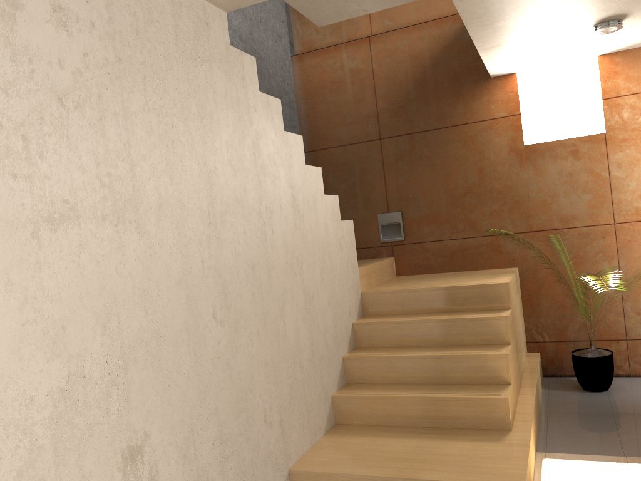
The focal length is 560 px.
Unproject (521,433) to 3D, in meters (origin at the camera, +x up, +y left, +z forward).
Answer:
(-1.04, -1.08, 2.99)

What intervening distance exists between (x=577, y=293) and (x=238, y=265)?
2.85 meters

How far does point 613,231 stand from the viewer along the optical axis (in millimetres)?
4350

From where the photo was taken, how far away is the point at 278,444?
2.79 metres

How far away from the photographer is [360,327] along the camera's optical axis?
3884 mm

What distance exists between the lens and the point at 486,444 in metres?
2.88

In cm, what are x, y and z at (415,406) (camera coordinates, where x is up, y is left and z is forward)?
(-97, -55, 325)

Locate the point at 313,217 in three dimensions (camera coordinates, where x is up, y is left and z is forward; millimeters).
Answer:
(146, 45, 3462)

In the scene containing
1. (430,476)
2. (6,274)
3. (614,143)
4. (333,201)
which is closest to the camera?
(6,274)

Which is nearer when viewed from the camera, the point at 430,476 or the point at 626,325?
the point at 430,476

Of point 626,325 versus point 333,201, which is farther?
point 626,325

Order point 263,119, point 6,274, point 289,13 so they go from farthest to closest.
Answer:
1. point 289,13
2. point 263,119
3. point 6,274

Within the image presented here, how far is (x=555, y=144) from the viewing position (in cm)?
448

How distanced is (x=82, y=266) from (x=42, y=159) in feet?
1.14

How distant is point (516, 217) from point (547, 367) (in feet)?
4.18

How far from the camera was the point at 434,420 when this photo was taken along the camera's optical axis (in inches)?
126

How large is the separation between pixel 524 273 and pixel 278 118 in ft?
8.61

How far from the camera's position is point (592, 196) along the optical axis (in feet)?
14.4

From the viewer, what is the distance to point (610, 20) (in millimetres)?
3498

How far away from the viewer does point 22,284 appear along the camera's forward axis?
156 cm

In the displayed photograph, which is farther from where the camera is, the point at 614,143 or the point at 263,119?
the point at 614,143

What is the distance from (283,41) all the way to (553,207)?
9.34 feet

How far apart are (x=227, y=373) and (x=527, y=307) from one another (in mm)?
3057
